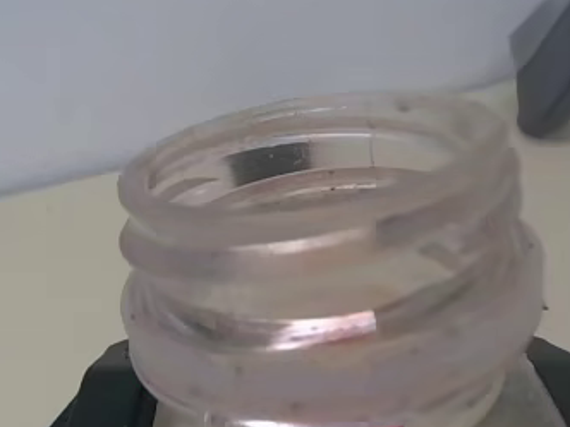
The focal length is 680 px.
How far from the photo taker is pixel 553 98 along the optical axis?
0.380m

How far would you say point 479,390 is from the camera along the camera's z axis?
65mm

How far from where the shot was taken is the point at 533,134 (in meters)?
0.405

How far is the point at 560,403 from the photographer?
0.067 meters
